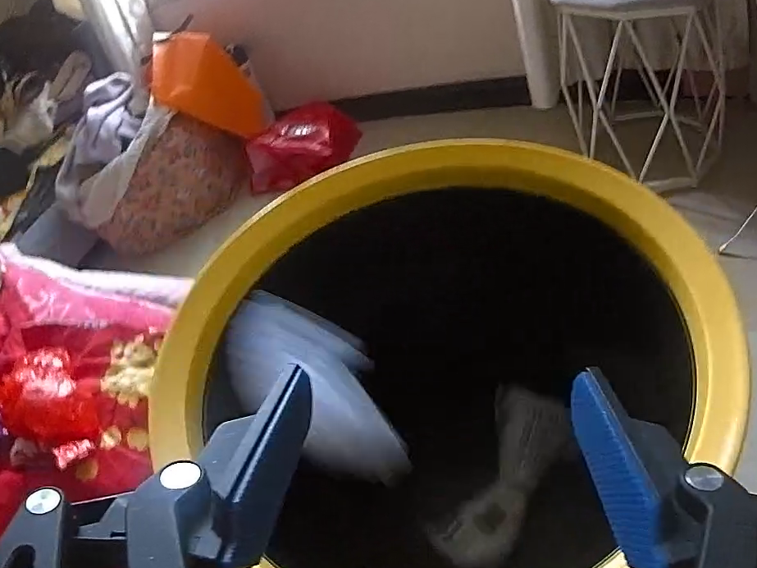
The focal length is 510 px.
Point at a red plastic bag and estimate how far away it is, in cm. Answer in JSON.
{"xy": [312, 139], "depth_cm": 143.1}
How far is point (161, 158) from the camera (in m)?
1.295
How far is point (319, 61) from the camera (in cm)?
150.5
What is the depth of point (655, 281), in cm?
23.3
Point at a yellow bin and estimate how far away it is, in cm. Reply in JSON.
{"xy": [480, 265], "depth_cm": 31.3}
